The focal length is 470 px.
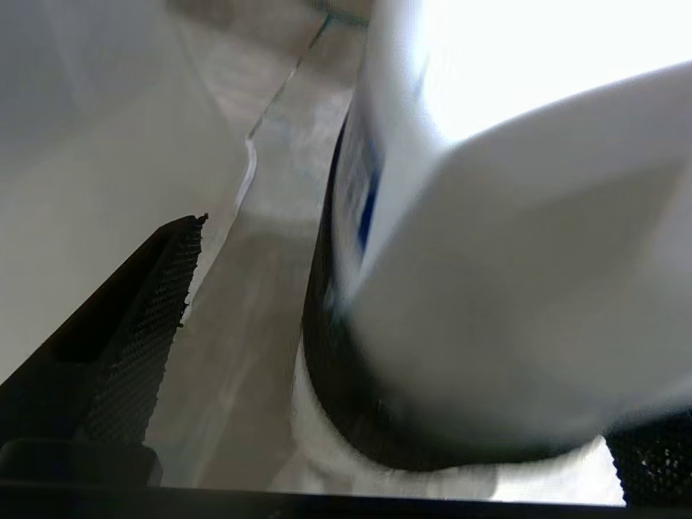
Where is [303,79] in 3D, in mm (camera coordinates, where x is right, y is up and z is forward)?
(-38, 159, 407)

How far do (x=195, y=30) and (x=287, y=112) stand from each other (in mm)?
114

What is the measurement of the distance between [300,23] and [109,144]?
0.220 meters

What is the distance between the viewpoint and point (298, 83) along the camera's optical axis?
0.403 m

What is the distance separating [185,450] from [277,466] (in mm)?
49

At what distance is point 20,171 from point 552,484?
0.373 metres

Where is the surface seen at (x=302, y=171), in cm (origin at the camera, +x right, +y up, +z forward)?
(-3.5, 6.9, 36.0)

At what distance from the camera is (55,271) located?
26.1 centimetres

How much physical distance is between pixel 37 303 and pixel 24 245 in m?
0.039

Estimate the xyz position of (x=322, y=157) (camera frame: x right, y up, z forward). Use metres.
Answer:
(-0.019, 0.082, 0.372)

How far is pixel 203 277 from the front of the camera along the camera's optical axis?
30.4cm

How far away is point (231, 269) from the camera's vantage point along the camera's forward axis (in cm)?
30.6

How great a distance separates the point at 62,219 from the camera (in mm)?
278

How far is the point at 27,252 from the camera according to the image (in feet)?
0.862

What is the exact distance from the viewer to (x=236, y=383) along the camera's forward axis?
0.855ft

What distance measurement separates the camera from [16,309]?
247 millimetres

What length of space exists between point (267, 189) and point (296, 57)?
14.1cm

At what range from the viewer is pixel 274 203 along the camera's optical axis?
1.114 feet
